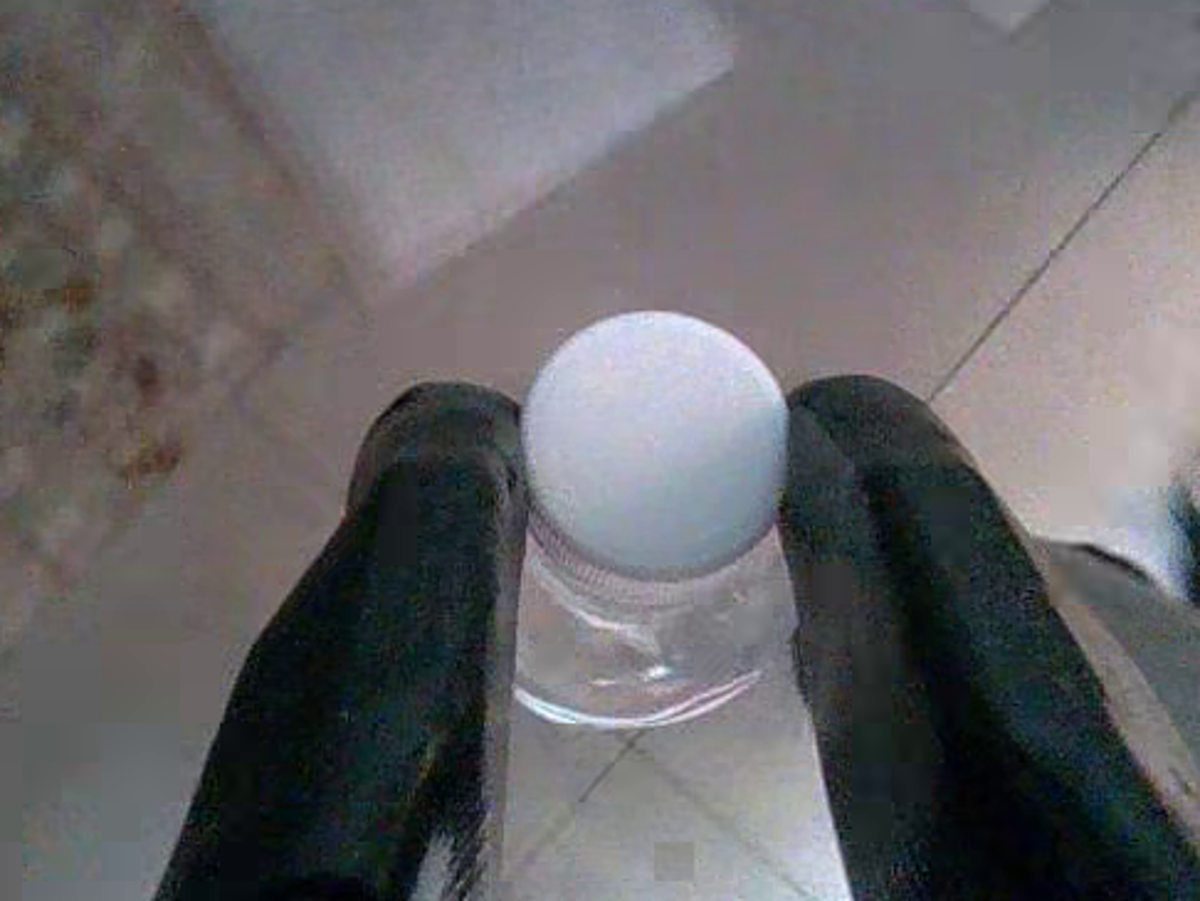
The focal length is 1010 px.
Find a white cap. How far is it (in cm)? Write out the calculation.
Pixel: (655, 428)
Edges: (655, 312), (655, 578)
Span in pixels = 578 - 312 = 266 px
True span ≈ 2.6 cm
Depth = focal length * true span / span in pixels = 1010 * 2.6 / 266 = 9.9 cm
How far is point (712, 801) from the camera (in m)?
0.64
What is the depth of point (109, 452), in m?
0.69
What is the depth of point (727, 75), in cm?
62.7
